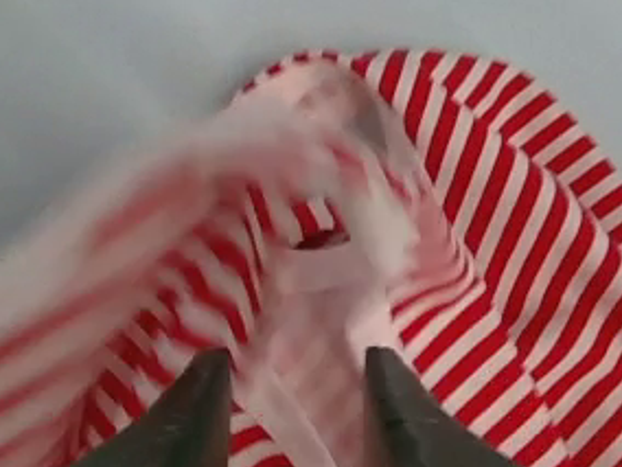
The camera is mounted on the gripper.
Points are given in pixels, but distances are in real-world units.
1. Between pixel (515, 325) and pixel (390, 20), what's the distance?
I get 0.106 m.
2. What's the z-distance of pixel (515, 325) from the camera?
Around 0.275 m.
3. As seen in the photo, which lies farther from the camera: pixel (390, 20) or pixel (309, 402)?
My answer is pixel (390, 20).
4. Please tell me the depth of pixel (463, 373) as seen from the camera.
That's 0.262 m.
5. quick check: pixel (605, 33) or pixel (71, 397) closer to cam?
Pixel (71, 397) is in front.
6. Quick check: how far is pixel (309, 402) from pixel (182, 305)?
roughly 0.045 m
